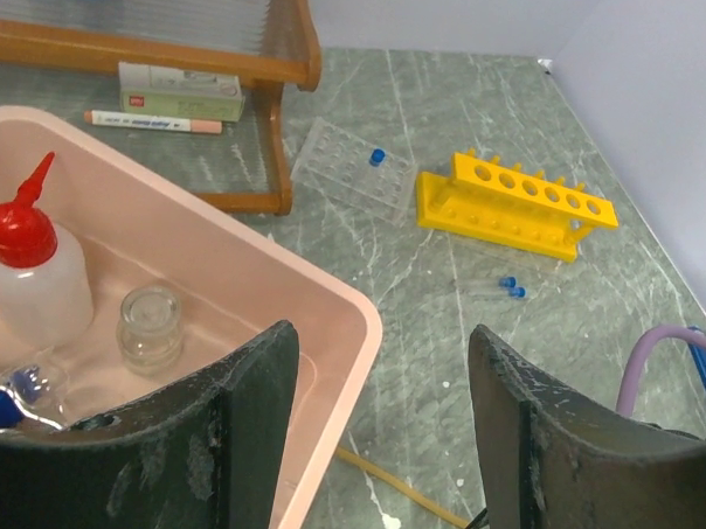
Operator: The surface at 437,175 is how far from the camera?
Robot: It's 62.5 centimeters away.
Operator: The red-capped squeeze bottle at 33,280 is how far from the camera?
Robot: It's 33.2 centimeters away.
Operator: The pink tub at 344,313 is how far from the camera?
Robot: It's 36.5 centimeters away.
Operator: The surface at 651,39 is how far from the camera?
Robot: It's 76.5 centimeters away.
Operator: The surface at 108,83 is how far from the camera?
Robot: It's 53.6 centimeters away.
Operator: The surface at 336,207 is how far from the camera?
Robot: It's 57.7 centimeters away.
